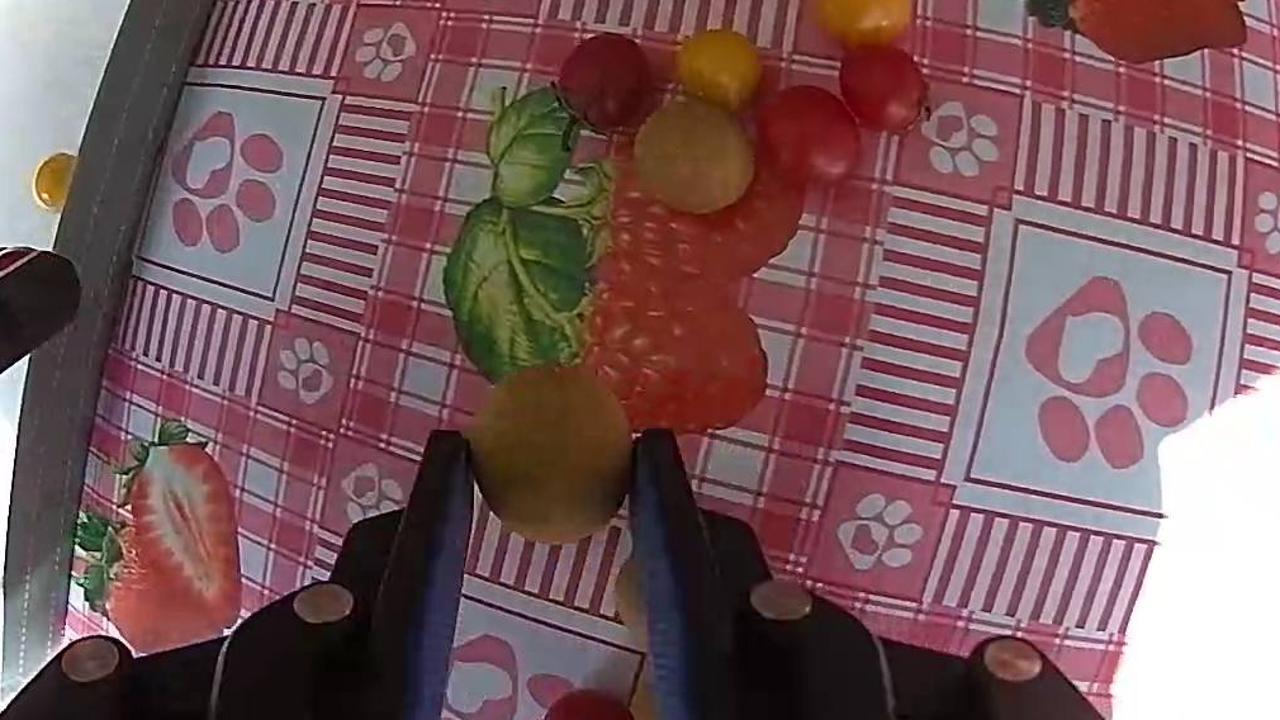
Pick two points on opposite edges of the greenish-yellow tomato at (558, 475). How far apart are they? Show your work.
Actual size ~ 2.8 cm
Endpoints: (529, 369), (577, 542)
Size in the image = sqrt((577 - 529)**2 + (542 - 369)**2) = 180 px
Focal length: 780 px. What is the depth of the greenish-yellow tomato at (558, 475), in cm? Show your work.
Distance from the camera = focal length * actual size / size in the image = 780 * 2.8 / 180 = 12.1 cm
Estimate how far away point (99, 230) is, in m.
0.221
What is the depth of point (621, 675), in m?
0.175
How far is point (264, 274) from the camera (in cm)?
22.2
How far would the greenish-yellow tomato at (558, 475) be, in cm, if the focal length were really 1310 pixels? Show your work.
Distance from the camera = focal length * actual size / size in the image = 1310 * 2.8 / 180 = 20.4 cm
